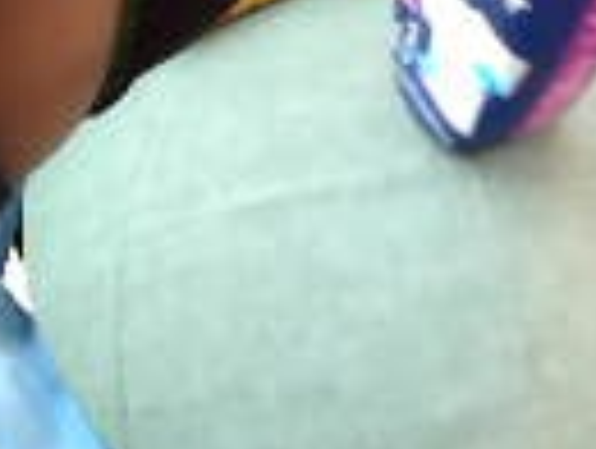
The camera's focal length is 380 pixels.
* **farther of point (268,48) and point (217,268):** Point (268,48).
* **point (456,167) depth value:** 0.170 m.
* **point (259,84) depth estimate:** 0.230 m.
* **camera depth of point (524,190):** 0.154 m.
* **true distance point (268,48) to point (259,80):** 0.032 m.
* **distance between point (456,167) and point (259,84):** 0.132 m.
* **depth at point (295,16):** 0.259 m.
